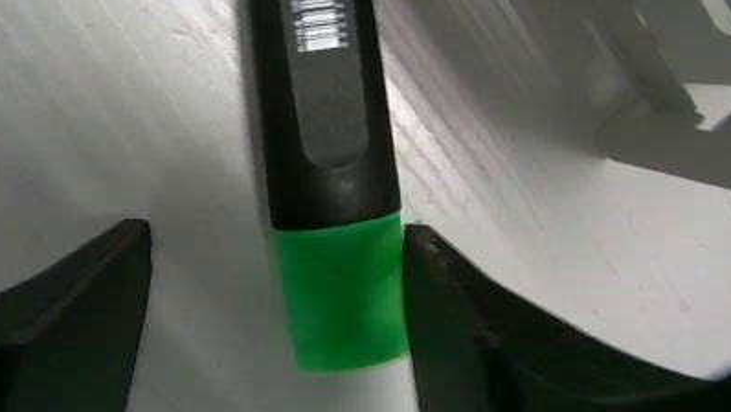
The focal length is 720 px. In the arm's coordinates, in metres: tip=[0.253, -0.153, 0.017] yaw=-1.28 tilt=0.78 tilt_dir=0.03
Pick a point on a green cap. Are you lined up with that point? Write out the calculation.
Green cap: pixel (338, 271)
Going straight down, the gripper lands at: (272, 235)
Gap right in the image ~ 0.013 m
Gap up in the image ~ -0.007 m
Image right, in the arm's axes = (cos(yaw), sin(yaw)) = (cos(-1.28), sin(-1.28)) = (0.287, -0.958)
Image up, in the arm's axes = (-sin(yaw), cos(yaw)) = (0.958, 0.287)
Move = gap right * image right + gap up * image up = 0.013 * (0.287, -0.958) + (-0.007) * (0.958, 0.287) = (-0.003, -0.014) m
New position = tip + move = (0.253, -0.153) + (-0.003, -0.014) = (0.250, -0.167) m
Length of the move = sqrt((-0.003)**2 + (-0.014)**2) = 0.014 m
Lined up (within 0.02 m)? 0.014 < 0.02, so yes
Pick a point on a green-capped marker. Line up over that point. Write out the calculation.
Green-capped marker: pixel (335, 201)
Going straight down, the gripper lands at: (272, 235)
Gap right in the image ~ 0.011 m
Gap up in the image ~ 0.008 m
Image right, in the arm's axes = (cos(yaw), sin(yaw)) = (cos(-1.28), sin(-1.28)) = (0.287, -0.958)
Image up, in the arm's axes = (-sin(yaw), cos(yaw)) = (0.958, 0.287)
Move = gap right * image right + gap up * image up = 0.011 * (0.287, -0.958) + 0.008 * (0.958, 0.287) = (0.011, -0.008) m
New position = tip + move = (0.253, -0.153) + (0.011, -0.008) = (0.264, -0.161) m
Length of the move = sqrt(0.011**2 + (-0.008)**2) = 0.014 m
Lined up before moving (within 0.02 m)? 0.014 < 0.02, so yes
